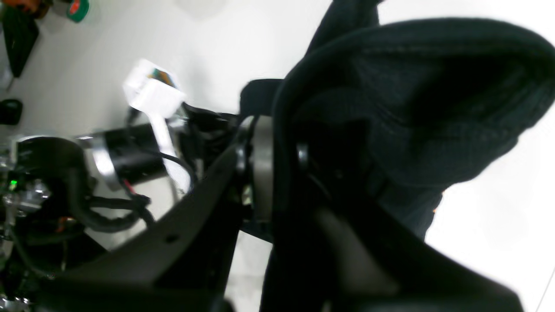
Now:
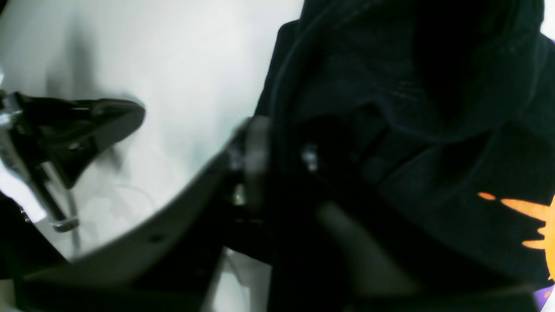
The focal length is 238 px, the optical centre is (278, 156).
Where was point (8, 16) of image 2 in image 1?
[59, 75]
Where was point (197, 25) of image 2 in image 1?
[197, 80]
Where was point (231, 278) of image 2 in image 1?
hidden
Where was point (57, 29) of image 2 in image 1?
[99, 84]
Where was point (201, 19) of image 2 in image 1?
[200, 77]
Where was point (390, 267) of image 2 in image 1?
on the gripper
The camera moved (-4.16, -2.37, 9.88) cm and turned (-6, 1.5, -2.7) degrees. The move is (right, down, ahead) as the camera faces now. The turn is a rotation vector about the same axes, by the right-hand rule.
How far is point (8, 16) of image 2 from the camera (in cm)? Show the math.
Match in image 1: (59, 75)
Lens distortion: too large to triangulate
Depth by eye ≈ 34.7 cm
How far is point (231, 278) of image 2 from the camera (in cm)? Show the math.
Match in image 1: hidden, so can't triangulate
Depth by eye ≈ 19.8 cm
